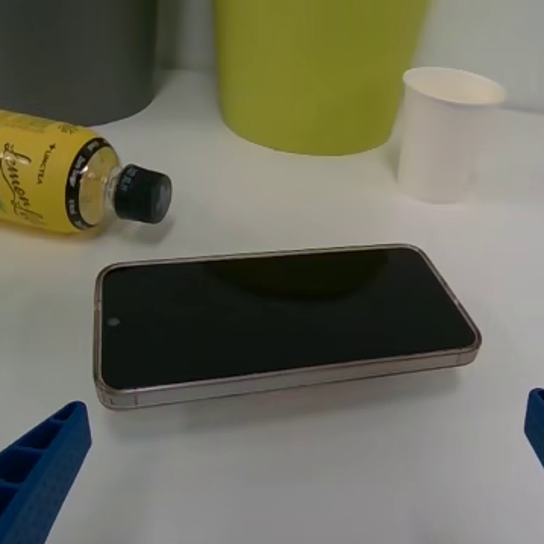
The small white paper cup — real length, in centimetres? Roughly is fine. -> About 10 cm.
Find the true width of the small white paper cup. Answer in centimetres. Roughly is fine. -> I'd put it at 6 cm.
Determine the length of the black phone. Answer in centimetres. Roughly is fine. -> around 16 cm
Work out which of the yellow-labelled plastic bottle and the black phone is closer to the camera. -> The black phone is nearer the lens.
